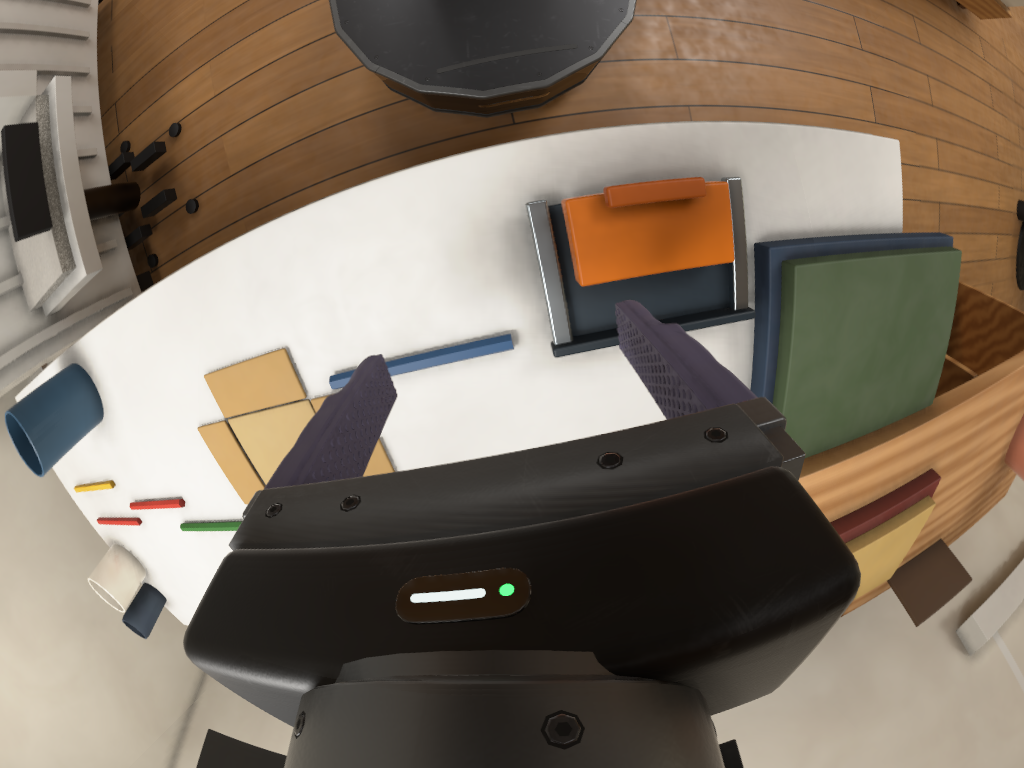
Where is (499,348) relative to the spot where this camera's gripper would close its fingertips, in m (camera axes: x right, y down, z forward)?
(-0.003, -0.008, 0.084)

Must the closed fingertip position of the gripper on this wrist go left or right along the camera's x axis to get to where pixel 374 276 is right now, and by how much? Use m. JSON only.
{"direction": "left", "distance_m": 0.088}

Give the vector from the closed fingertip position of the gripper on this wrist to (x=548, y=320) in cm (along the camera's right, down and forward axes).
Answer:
(3.0, -2.8, 8.7)

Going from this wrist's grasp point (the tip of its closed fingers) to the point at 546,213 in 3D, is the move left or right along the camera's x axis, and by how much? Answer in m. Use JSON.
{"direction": "right", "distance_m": 0.025}

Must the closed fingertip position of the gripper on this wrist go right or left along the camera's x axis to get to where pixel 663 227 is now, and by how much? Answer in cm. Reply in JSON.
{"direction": "right", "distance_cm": 9.3}

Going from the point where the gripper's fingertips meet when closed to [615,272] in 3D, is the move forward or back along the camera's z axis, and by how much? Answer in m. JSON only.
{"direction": "forward", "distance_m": 0.037}

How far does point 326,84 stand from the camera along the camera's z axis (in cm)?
71.2

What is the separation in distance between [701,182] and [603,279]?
0.271 feet

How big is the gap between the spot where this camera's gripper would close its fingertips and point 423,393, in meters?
0.13

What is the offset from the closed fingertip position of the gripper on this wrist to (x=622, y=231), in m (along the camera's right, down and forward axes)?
(0.068, -0.071, 0.025)

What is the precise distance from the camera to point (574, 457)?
0.07m

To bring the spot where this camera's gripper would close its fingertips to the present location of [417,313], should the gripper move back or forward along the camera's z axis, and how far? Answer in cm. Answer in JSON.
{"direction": "forward", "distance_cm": 8.2}

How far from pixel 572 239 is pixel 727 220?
10.0 centimetres

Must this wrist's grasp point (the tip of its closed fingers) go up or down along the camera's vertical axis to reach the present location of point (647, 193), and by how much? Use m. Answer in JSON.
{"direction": "up", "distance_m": 0.088}

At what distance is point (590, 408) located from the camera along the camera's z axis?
0.30 meters

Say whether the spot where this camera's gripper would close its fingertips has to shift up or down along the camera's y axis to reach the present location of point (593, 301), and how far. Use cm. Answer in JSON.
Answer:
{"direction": "up", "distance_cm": 3.9}

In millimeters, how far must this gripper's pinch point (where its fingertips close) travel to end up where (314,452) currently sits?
98

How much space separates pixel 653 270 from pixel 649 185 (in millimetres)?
52

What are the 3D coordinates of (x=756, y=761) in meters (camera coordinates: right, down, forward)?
(0.533, 0.823, 0.468)

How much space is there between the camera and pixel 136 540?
1.343 ft
